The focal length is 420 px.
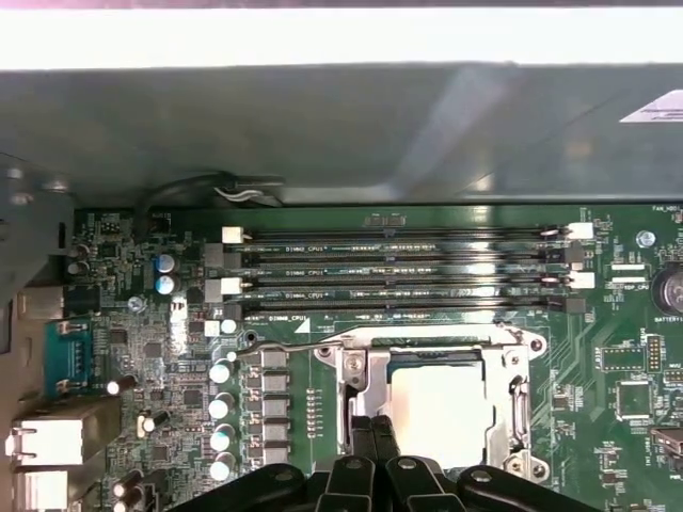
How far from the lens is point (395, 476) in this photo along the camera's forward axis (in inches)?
3.98

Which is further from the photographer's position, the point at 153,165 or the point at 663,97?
the point at 153,165

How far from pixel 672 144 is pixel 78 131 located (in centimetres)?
14.6

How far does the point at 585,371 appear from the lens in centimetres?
18.8

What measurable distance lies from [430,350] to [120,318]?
0.448 feet

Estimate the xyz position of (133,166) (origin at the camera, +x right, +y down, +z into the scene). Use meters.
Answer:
(-0.063, -0.029, 0.128)

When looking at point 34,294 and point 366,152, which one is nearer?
point 366,152

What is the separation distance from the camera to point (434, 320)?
0.609 ft

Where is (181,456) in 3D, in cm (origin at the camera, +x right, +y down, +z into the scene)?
(-6.9, 8.5, 18.4)

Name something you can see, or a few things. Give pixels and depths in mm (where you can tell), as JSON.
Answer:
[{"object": "cpu cover", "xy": [361, 387], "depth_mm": 182}, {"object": "thin wire locking lever", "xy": [290, 347]}]

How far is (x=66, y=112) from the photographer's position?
0.086 m

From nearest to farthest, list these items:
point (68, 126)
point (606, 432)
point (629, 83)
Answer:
point (629, 83), point (68, 126), point (606, 432)

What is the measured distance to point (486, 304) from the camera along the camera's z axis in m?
0.186

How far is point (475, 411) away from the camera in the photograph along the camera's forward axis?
179mm

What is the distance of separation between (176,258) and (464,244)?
0.126 metres

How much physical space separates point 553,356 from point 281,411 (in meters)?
0.123

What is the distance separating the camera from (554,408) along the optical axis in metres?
0.188

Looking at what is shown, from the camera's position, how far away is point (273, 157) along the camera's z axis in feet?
0.414
